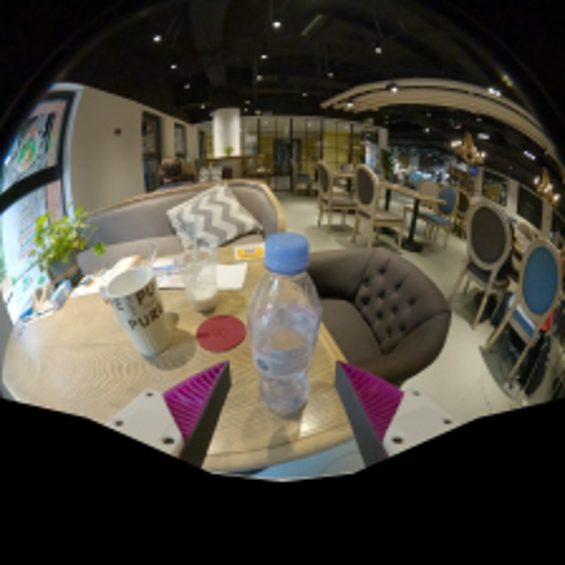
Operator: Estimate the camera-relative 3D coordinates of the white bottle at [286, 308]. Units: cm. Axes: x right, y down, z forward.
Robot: [0.2, 2.1, 16.4]
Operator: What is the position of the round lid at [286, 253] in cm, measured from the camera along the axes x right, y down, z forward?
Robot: [0.2, -1.9, 15.4]
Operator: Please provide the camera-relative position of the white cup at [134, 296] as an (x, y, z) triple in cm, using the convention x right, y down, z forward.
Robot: [-20.7, 2.1, 25.4]
